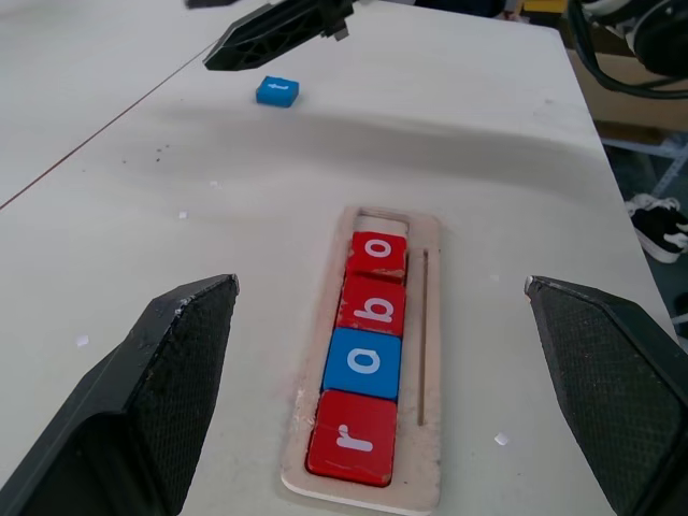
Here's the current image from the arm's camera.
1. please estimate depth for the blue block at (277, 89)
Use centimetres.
35.5
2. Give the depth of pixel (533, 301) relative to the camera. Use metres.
0.101
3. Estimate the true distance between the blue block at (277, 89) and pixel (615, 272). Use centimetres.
28.3
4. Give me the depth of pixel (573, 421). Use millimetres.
82
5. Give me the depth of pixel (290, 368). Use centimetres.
18.8
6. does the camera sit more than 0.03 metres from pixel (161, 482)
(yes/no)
Yes
